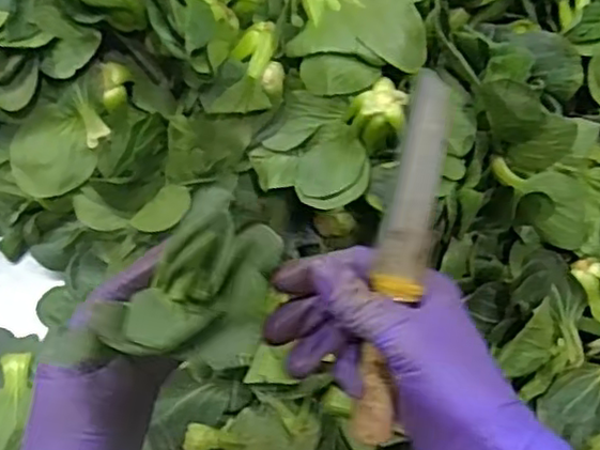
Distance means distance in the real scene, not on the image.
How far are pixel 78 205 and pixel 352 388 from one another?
0.31 m

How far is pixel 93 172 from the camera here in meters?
0.58

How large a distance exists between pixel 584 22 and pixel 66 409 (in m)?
0.48

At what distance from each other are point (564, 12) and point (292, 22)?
22.8 cm

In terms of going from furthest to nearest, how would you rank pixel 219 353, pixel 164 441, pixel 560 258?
pixel 560 258 → pixel 164 441 → pixel 219 353

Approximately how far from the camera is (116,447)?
370mm

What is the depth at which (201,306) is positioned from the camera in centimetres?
35.9

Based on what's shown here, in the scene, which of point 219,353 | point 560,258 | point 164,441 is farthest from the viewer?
point 560,258

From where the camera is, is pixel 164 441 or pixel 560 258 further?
pixel 560 258

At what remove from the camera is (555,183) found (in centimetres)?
54.3

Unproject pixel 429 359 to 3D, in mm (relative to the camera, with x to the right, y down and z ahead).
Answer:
(62, 65, 338)

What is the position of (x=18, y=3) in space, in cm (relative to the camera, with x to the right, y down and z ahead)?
(-22.2, -17.5, 54.9)

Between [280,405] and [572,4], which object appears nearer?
[280,405]

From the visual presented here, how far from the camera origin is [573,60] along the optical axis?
1.786ft

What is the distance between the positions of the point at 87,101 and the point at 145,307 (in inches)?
10.68

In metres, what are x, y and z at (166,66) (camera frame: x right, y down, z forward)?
(-0.114, -0.135, 0.598)

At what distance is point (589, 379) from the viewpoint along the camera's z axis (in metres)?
0.56

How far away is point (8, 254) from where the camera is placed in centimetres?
62.3

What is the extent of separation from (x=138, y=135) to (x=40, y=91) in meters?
0.10

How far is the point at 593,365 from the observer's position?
565 millimetres

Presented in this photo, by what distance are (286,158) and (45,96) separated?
0.21m

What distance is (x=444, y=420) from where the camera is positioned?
13.30 inches

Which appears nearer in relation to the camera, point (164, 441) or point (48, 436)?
point (48, 436)
